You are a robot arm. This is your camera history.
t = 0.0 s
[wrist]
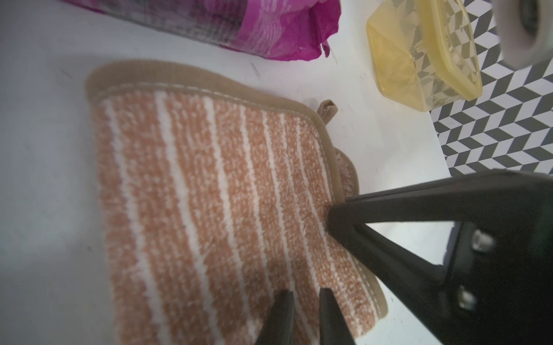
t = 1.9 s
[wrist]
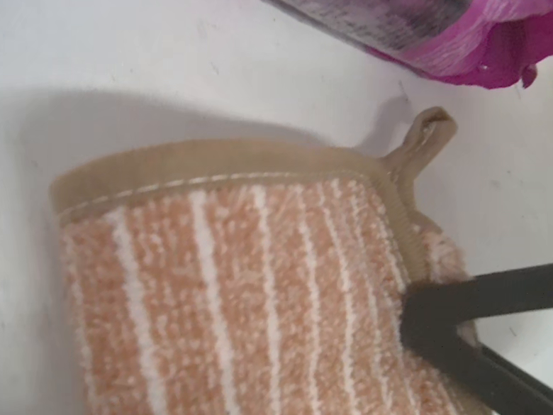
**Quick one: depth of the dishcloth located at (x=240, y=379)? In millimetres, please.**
102 millimetres

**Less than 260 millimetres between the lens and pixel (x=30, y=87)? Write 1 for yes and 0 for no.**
1

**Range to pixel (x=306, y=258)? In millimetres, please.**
119 millimetres

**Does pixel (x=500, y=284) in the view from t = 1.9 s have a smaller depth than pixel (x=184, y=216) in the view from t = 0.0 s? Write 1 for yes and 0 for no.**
0

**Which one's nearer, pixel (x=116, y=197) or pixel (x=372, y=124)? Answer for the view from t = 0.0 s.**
pixel (x=116, y=197)

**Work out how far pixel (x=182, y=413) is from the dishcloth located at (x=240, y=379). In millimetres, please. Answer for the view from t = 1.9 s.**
15 millimetres

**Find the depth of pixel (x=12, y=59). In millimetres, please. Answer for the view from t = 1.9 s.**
106 millimetres

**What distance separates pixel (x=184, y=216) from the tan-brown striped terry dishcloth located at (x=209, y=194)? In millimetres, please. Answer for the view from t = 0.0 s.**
12 millimetres

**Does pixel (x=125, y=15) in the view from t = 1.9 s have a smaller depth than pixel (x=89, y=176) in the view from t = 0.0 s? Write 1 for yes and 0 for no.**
0

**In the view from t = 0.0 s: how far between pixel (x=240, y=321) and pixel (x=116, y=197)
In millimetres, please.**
68 millimetres

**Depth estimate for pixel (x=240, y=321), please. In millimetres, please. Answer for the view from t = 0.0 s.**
85 millimetres

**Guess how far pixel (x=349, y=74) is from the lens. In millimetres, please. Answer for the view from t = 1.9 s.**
194 millimetres

